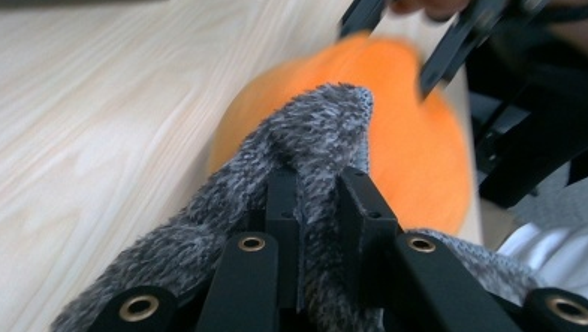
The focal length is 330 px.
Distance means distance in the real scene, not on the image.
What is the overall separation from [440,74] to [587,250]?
1.015 feet

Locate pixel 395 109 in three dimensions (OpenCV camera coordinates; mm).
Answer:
(39, -21, 124)

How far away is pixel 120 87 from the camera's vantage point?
0.700 feet

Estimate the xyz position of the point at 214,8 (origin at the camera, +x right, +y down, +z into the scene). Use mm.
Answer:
(-72, -143, 294)

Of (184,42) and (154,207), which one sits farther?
(184,42)

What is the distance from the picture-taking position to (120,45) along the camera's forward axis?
0.235 m

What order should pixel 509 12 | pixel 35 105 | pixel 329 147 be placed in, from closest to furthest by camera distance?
pixel 329 147 < pixel 509 12 < pixel 35 105

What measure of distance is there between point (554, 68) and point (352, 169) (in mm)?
313

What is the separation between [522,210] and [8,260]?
146.1 centimetres

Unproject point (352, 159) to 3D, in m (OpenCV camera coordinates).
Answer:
(0.018, -0.002, 0.101)

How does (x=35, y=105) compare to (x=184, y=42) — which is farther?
(x=184, y=42)

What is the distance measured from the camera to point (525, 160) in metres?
0.439

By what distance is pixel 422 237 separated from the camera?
0.073 metres

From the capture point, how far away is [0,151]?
0.167m

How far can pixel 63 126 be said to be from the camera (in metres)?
0.186

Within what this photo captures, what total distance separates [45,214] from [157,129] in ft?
0.249

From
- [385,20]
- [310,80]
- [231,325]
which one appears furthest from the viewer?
[385,20]

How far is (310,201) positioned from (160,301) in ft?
0.157

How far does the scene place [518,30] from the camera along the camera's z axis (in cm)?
32.7

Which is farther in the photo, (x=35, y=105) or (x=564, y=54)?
(x=564, y=54)

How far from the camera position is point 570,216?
1.270m

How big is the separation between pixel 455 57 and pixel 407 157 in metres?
0.068

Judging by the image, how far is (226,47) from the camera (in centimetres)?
26.8
